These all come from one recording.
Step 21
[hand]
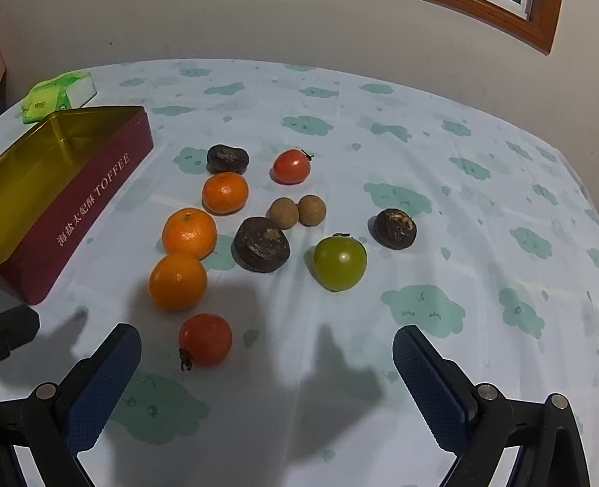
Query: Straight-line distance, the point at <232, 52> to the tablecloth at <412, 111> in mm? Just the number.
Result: 807
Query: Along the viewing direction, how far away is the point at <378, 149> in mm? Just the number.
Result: 344
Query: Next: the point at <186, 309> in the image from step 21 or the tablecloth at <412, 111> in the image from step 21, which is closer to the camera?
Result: point at <186, 309> in the image from step 21
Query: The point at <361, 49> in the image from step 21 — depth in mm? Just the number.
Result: 828
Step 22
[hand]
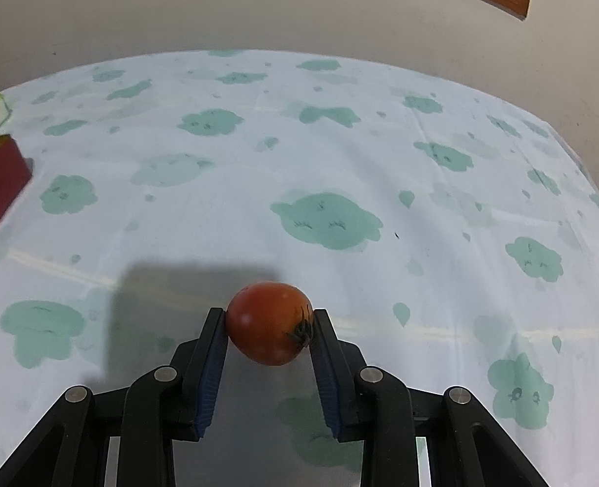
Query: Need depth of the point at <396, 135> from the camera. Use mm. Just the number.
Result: 274
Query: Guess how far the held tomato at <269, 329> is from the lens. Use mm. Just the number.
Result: 102
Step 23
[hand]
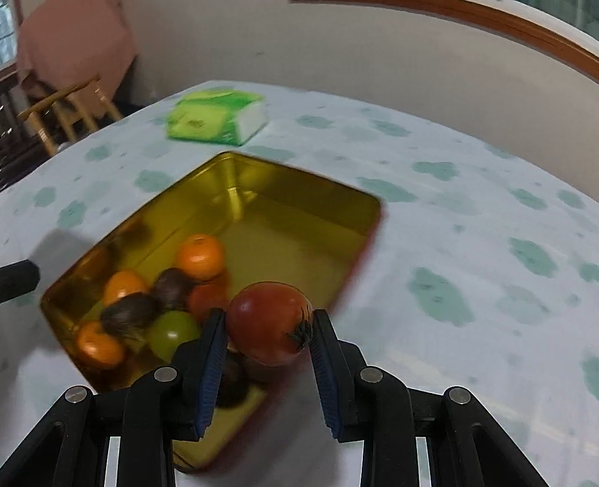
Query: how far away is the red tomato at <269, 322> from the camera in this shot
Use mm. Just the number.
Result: 103
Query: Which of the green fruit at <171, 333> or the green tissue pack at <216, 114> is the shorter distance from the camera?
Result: green fruit
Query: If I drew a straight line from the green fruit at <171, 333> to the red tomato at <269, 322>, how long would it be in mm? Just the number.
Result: 102
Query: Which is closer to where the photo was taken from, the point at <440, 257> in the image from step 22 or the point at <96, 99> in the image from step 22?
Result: point at <440, 257> in the image from step 22
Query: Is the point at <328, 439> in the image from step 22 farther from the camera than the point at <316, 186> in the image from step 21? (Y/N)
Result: N.
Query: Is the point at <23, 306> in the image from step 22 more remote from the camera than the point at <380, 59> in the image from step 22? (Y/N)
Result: N.
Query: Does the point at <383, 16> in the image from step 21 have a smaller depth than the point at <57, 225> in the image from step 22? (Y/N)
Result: N.
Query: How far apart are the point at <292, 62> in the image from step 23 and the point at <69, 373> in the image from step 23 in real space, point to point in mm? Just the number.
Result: 1234
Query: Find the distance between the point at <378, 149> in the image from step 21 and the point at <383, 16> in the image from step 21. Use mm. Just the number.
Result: 728
